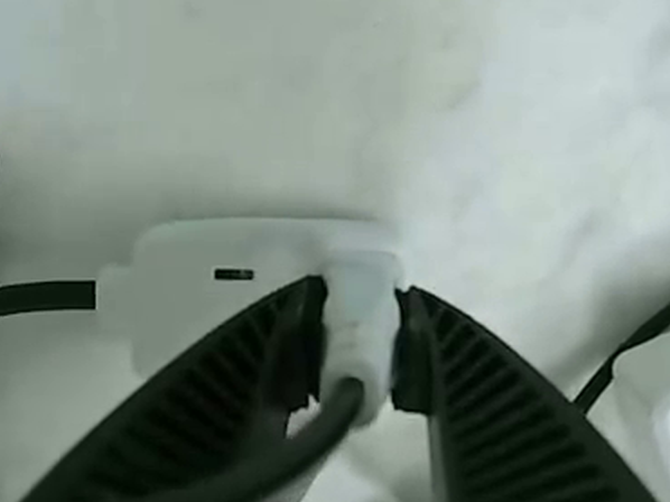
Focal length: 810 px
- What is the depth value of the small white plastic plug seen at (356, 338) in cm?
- 12.3 centimetres
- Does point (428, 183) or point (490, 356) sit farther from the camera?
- point (428, 183)
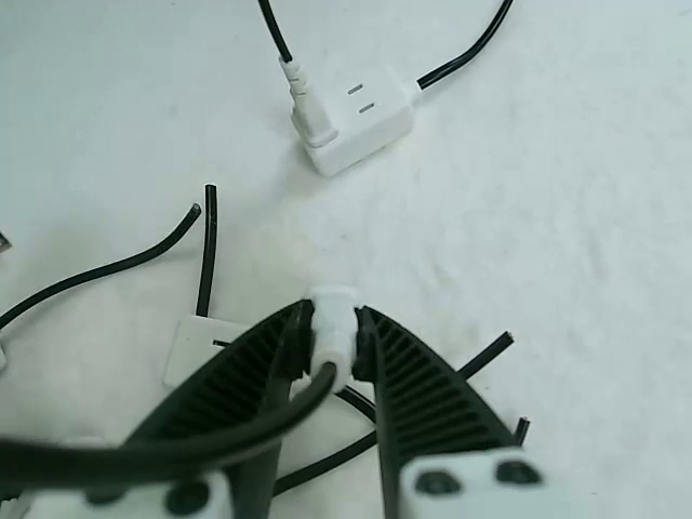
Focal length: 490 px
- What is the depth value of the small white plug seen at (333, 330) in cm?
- 12.5 centimetres
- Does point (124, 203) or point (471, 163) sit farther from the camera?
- point (124, 203)
